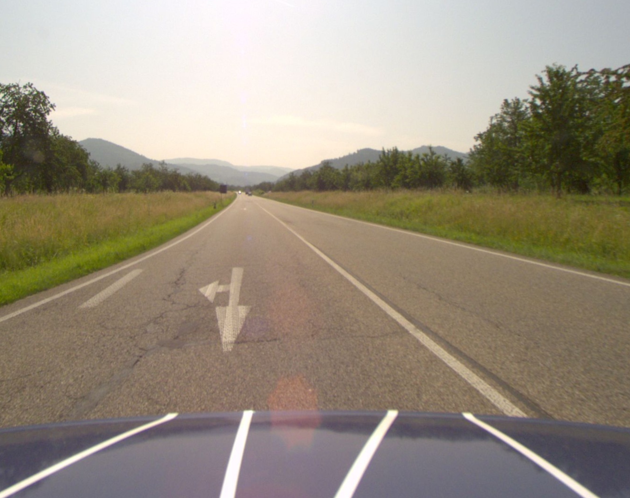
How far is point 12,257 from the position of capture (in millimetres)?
8850

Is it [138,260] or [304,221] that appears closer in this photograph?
[138,260]

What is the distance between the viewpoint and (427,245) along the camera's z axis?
13.7 metres

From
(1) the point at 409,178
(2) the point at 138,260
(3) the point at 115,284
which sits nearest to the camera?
(3) the point at 115,284

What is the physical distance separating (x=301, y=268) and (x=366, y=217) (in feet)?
54.8

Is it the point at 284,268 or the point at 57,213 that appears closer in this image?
the point at 284,268

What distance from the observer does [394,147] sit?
64035mm

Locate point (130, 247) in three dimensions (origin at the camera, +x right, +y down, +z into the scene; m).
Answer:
(-5.49, -0.03, 11.98)

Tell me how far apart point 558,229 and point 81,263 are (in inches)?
519

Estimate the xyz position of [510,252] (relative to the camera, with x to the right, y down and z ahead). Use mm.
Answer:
(4814, 5, 11910)

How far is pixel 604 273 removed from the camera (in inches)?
371

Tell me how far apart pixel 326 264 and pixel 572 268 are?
16.1 feet

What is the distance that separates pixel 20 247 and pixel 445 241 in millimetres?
12293

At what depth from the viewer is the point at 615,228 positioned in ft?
43.8

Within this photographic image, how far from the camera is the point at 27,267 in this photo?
30.3ft

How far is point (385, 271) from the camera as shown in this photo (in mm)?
9388

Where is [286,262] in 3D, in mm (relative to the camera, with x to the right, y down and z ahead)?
(-776, 302, 10413)

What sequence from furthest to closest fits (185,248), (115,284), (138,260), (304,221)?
1. (304,221)
2. (185,248)
3. (138,260)
4. (115,284)

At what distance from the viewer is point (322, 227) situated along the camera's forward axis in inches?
790

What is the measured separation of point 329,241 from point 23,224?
945cm

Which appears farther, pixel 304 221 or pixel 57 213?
pixel 304 221

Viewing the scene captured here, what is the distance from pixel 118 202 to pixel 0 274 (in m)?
12.9

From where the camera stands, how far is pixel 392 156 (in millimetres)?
62296
